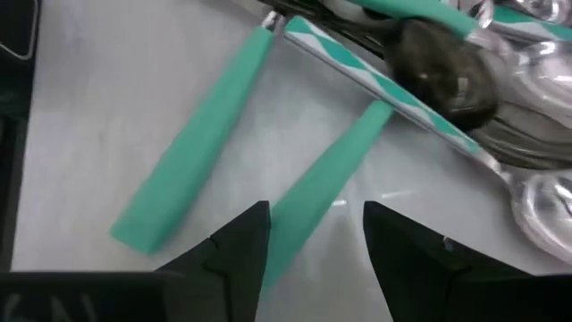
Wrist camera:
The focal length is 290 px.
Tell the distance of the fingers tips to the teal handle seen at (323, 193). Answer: 1.0 centimeters
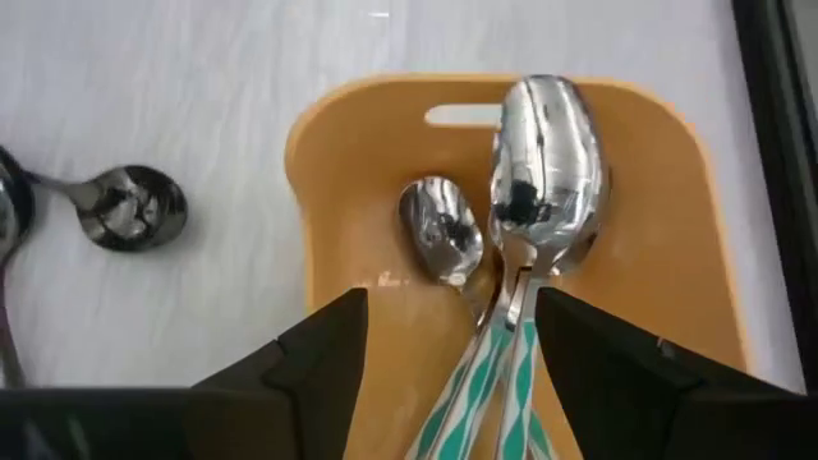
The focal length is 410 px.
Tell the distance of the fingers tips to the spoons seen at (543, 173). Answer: 5.4 centimeters
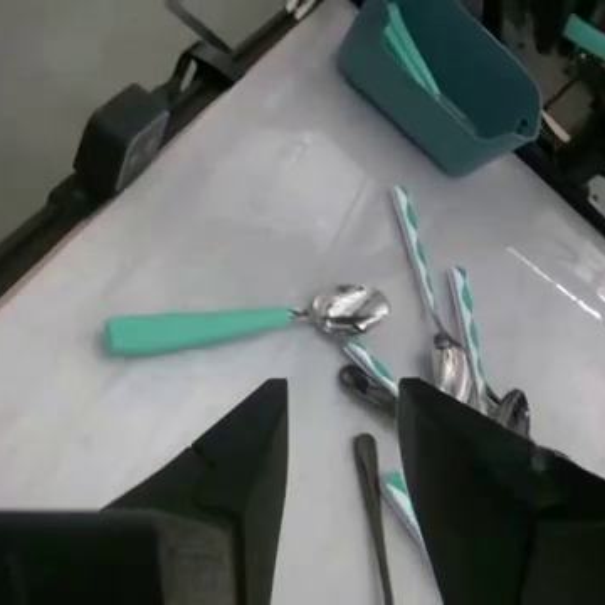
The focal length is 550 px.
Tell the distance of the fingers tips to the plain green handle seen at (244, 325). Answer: 19.9 centimeters
